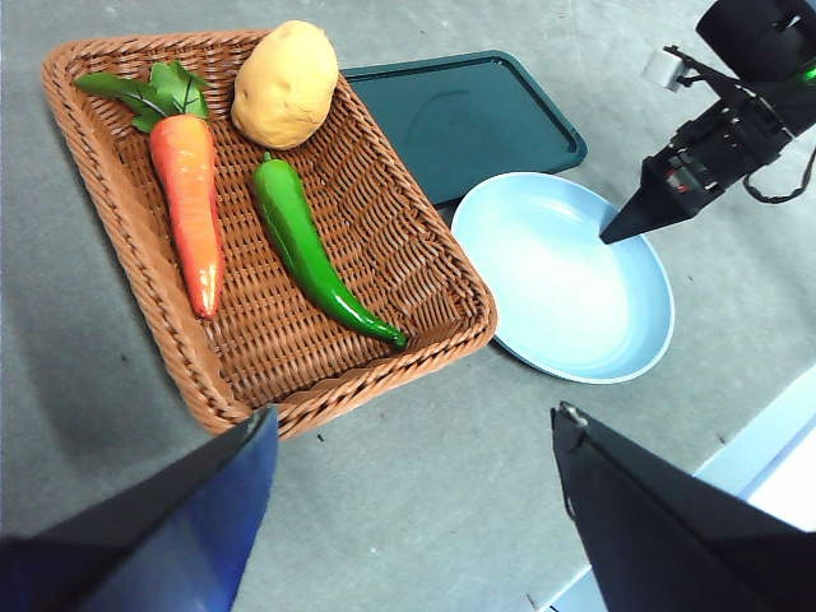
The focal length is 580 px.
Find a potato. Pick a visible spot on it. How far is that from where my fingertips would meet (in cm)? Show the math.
Where the fingertips would meet: pixel (417, 423), depth ≈ 13.3 cm
Potato: pixel (284, 83), depth ≈ 39.1 cm
Ahead = object depth - fingertip depth = 39.1 - 13.3 = 25.8 cm
Right of the fingertips ≈ -8.9 cm
Down from the fingertips ≈ -17.7 cm
Straight-line distance = sqrt(ahead^2 + right^2 + down^2) = sqrt(25.8^2 + (-8.9)^2 + (-17.7)^2) = 32.5 cm
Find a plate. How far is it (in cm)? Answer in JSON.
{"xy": [560, 279], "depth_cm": 49.0}
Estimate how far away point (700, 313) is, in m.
0.532
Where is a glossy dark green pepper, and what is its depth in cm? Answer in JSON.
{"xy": [306, 250], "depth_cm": 37.4}
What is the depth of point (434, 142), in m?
0.528
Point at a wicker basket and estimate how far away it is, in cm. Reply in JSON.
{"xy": [370, 378], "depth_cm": 31.7}
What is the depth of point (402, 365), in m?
0.330
